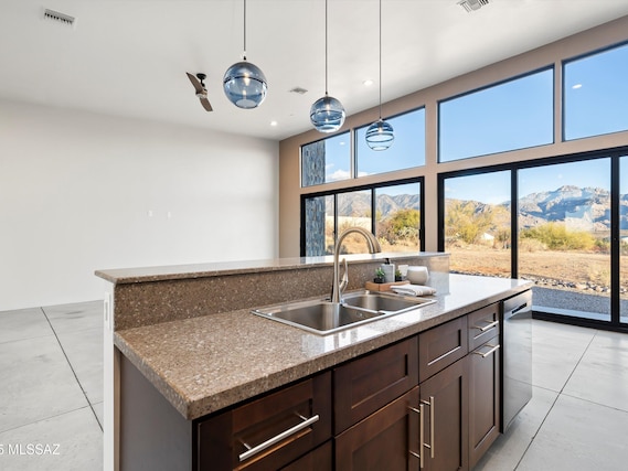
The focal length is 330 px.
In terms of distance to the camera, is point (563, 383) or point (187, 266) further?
point (563, 383)

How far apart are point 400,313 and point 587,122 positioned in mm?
4243

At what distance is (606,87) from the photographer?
3.85 m

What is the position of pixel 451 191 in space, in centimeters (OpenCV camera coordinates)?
(216, -69, 517)

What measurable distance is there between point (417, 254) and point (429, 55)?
2.88 m

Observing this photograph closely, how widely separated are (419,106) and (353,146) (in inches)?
61.0

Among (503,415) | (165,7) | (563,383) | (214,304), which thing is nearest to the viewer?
(214,304)

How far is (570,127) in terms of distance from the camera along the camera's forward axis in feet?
13.3

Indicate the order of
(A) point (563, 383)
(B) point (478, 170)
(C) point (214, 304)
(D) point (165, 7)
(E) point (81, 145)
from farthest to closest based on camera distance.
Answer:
(E) point (81, 145)
(B) point (478, 170)
(D) point (165, 7)
(A) point (563, 383)
(C) point (214, 304)

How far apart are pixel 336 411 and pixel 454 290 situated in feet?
4.10

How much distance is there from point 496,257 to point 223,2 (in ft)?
15.1

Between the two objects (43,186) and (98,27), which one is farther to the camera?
(43,186)

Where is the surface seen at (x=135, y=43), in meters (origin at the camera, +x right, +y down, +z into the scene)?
(-2.06, -2.22, 3.84)

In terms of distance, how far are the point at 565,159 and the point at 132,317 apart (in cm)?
493

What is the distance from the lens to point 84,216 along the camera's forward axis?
19.1ft

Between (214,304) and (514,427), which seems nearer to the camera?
(214,304)

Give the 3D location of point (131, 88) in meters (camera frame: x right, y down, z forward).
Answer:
(-2.73, -2.20, 5.00)

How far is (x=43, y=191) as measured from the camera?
18.0 ft

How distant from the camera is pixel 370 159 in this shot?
20.9ft

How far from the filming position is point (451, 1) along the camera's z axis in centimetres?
323

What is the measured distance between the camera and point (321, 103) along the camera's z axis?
9.03 feet

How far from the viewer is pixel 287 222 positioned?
809 centimetres

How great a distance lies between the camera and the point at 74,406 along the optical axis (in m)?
2.31
